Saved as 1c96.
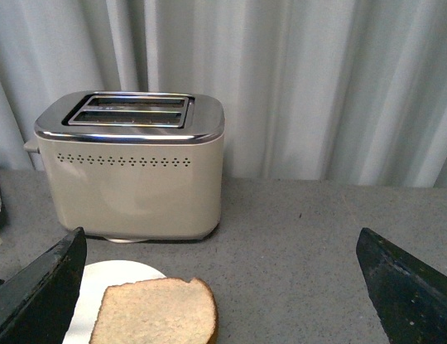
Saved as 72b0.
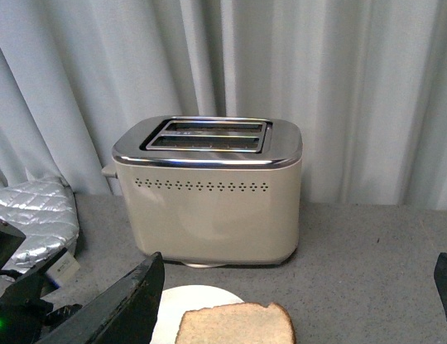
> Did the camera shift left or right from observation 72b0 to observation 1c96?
Right
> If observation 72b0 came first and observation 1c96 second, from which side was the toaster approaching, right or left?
Right
